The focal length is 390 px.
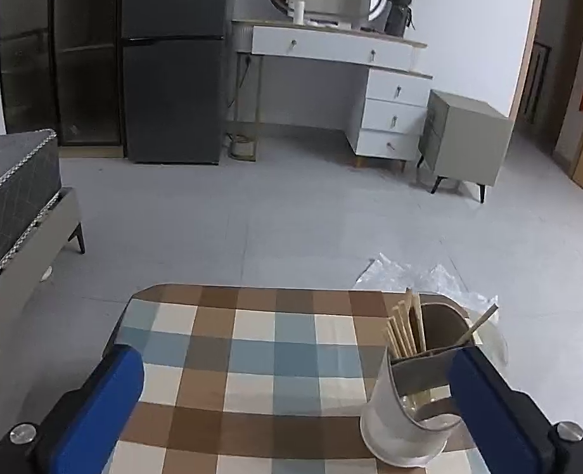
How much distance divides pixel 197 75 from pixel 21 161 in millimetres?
1009

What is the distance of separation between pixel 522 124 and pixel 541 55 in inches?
33.71

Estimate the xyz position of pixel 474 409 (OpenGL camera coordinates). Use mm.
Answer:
(50, -47, -90)

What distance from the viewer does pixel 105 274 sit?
1.145 metres

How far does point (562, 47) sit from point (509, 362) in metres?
3.895

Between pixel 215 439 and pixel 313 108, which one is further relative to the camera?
pixel 313 108

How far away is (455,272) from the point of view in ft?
4.427

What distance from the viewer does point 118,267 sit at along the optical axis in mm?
1186

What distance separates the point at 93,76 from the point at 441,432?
2.016 m

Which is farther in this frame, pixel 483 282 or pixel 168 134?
pixel 168 134

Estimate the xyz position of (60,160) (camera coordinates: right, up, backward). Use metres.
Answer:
(-1.252, 0.420, -1.832)

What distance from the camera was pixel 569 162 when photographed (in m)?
2.693

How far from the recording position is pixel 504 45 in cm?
200.0

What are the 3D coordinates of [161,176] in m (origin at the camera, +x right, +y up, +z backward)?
(-0.613, 0.287, -1.763)

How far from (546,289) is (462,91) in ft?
4.628

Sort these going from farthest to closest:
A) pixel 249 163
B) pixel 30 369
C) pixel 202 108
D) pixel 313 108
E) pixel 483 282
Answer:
pixel 313 108, pixel 249 163, pixel 202 108, pixel 483 282, pixel 30 369

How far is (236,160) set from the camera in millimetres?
1975

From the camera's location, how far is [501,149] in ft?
5.632

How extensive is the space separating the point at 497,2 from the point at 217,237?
2.155 meters

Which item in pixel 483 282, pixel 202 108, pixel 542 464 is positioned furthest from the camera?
pixel 202 108

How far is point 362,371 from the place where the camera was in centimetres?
52.4

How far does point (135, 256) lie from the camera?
1243 mm
